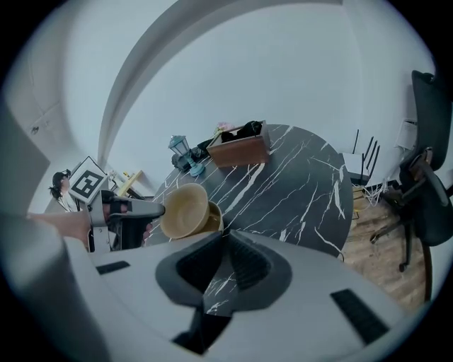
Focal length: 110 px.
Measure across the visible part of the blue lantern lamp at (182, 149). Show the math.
True size ≈ 18.7 cm
Opposite edges: (172, 136), (201, 172)
Size in pixels = √((201 - 172)² + (172 - 136)²) = 46 px
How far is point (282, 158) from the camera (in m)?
0.313
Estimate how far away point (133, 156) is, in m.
1.164
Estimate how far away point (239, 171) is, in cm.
35.5
